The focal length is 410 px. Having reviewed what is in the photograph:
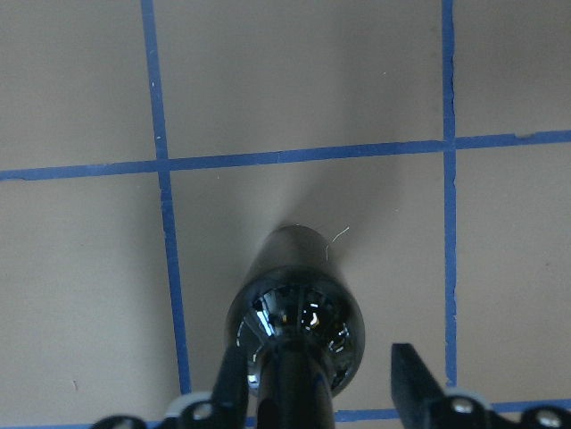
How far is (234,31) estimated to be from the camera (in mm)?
336

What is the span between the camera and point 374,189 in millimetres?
350

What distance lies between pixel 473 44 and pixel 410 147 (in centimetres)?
9.5

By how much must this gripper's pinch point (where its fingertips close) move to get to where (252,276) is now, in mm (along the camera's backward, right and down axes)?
(-70, -32, -24)

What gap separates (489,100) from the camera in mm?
337

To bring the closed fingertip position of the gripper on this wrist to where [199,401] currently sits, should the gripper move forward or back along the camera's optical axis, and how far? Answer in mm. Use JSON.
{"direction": "back", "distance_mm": 45}

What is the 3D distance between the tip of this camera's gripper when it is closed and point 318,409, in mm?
21

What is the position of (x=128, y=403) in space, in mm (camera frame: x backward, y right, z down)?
(-384, -152, 179)

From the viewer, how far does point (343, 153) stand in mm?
346

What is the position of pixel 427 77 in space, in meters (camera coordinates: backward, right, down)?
(-0.336, 0.112, -0.109)

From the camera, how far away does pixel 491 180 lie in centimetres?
34.6

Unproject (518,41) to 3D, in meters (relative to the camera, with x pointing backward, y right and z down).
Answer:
(-0.330, 0.184, -0.137)

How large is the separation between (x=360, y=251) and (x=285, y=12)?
20.7 centimetres

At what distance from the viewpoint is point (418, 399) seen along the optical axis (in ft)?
0.373

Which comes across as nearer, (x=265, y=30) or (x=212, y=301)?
(x=265, y=30)

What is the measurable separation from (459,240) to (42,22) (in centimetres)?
39.4

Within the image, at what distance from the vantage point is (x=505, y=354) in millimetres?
367

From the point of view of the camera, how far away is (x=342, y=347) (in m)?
0.195

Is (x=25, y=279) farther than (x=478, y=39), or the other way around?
(x=25, y=279)

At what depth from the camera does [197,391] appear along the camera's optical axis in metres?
0.380

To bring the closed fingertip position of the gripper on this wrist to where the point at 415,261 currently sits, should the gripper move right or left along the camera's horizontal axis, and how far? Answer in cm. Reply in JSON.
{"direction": "right", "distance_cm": 9.7}

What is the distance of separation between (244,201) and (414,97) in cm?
16.5

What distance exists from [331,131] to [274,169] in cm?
5.7

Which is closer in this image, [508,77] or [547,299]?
[508,77]

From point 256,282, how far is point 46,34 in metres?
0.290

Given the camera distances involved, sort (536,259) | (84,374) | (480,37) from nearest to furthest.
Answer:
(480,37) → (536,259) → (84,374)

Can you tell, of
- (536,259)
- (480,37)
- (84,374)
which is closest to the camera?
(480,37)
